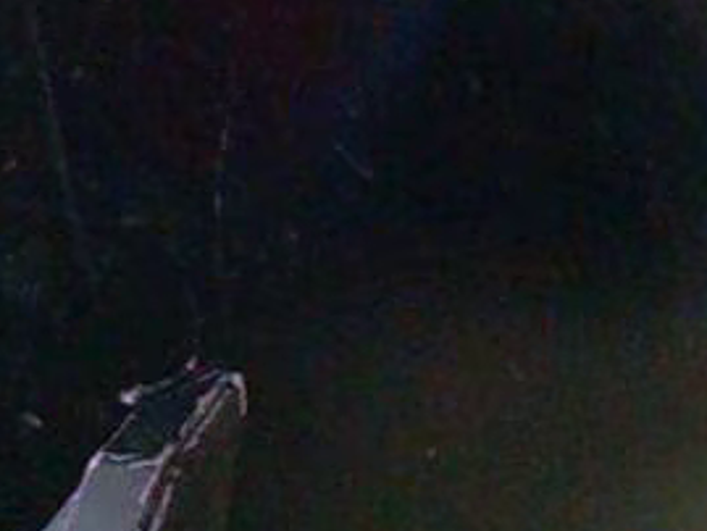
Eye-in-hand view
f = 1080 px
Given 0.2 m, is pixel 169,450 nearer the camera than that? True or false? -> True.
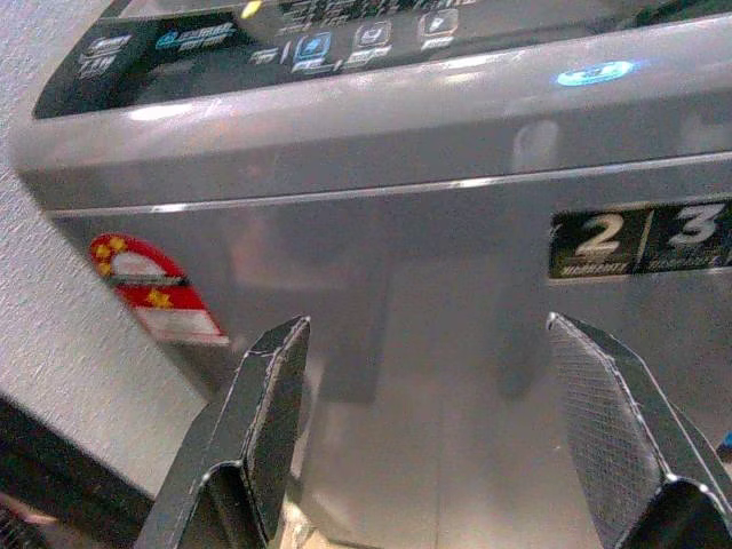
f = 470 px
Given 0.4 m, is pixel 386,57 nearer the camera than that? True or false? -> True.
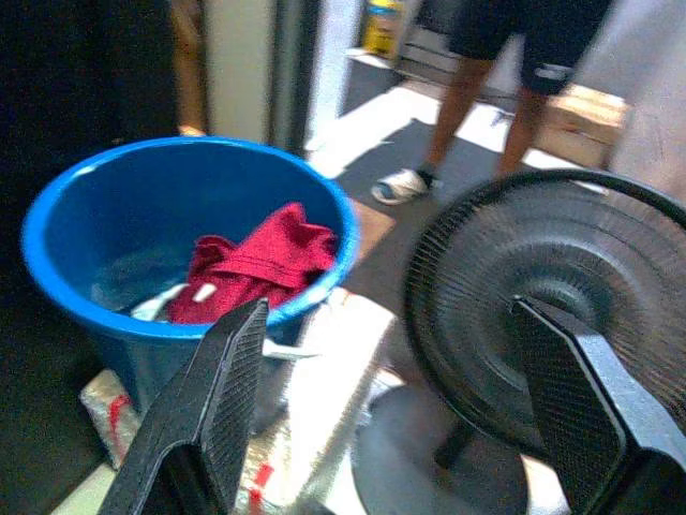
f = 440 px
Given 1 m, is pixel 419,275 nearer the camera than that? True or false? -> True.
